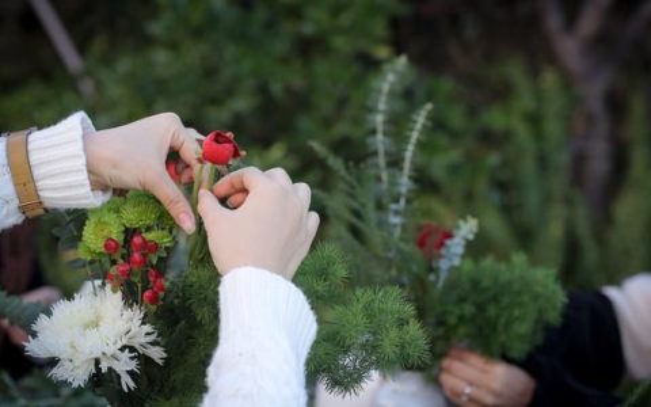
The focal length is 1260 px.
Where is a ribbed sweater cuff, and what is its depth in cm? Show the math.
Location: (266, 307)
Edges: (220, 285), (315, 333)
Span in the image = sqrt((315 - 220)^2 + (333 - 285)^2) = 106 px
Real span ≈ 7.9 cm
Distance from the camera = focal length * real span / span in the image = 1260 * 7.9 / 106 = 93.9 cm
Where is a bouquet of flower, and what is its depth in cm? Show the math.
Location: (433, 248)
Edges: (319, 145), (522, 354)
Span in the image = sqrt((522 - 319)^2 + (354 - 145)^2) = 291 px
Real span ≈ 31.2 cm
Distance from the camera = focal length * real span / span in the image = 1260 * 31.2 / 291 = 135.1 cm
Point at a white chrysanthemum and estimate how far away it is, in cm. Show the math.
Location: (94, 338)
Edges: (30, 337), (156, 339)
Span in the image = sqrt((156 - 30)^2 + (339 - 337)^2) = 126 px
Real span ≈ 9.9 cm
Distance from the camera = focal length * real span / span in the image = 1260 * 9.9 / 126 = 99.0 cm
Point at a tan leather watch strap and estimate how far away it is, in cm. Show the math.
Location: (23, 174)
Edges: (14, 132), (33, 216)
Span in the image = sqrt((33 - 14)^2 + (216 - 132)^2) = 86 px
Real span ≈ 7.1 cm
Distance from the camera = focal length * real span / span in the image = 1260 * 7.1 / 86 = 104.0 cm
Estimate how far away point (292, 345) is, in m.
0.941
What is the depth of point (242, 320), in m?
0.927
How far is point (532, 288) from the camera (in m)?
1.331
